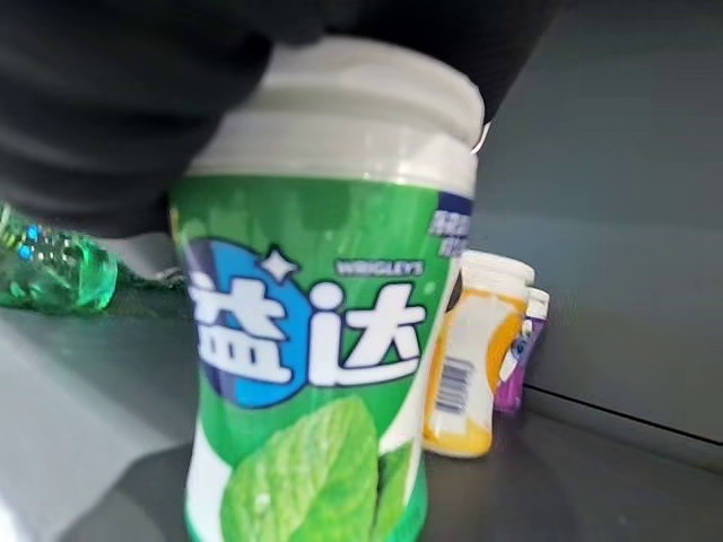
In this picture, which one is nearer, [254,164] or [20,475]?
[254,164]

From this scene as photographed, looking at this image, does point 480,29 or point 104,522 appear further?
point 104,522

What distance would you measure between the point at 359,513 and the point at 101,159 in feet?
0.228

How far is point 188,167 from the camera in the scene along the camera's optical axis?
0.186 feet

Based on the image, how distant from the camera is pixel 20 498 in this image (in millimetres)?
82

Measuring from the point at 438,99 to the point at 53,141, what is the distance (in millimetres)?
55

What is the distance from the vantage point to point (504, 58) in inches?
2.44

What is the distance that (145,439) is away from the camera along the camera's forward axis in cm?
10.9

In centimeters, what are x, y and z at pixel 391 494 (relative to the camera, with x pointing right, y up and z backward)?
(0.9, -3.8, -6.7)

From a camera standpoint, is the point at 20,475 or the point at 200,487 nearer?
the point at 200,487

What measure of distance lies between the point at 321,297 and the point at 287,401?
18 millimetres

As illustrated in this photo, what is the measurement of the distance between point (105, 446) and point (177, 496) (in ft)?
0.104

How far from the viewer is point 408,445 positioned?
0.226ft

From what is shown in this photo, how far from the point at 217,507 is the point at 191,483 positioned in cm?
1.0

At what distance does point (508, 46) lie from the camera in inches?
2.38

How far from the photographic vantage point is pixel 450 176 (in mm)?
60

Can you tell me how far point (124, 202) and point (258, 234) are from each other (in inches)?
1.01

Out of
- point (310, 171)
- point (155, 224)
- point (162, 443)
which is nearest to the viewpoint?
point (310, 171)

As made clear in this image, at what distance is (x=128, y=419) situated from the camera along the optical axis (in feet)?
0.386

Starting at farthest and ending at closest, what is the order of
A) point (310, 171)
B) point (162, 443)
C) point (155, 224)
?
point (162, 443) > point (155, 224) > point (310, 171)

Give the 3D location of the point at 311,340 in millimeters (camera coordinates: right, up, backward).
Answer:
(-5, -8, -57)

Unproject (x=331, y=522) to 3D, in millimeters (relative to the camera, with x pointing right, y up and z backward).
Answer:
(-2, -39, -60)

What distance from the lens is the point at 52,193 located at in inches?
2.18
